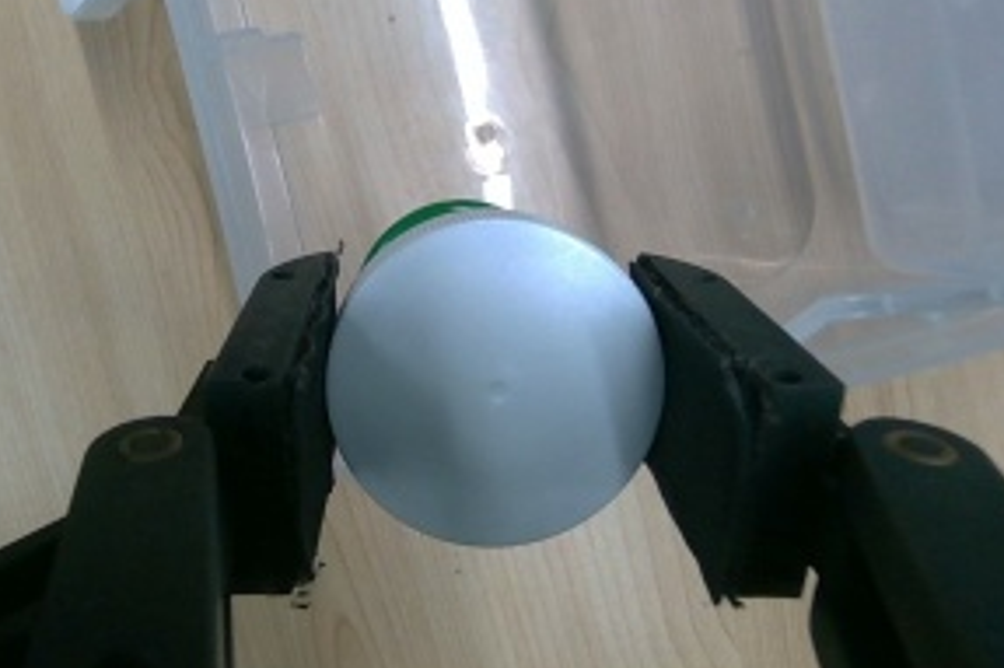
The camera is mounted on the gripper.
How wide is the can at pixel (491, 382) from the gripper's point of view?

3.9 centimeters

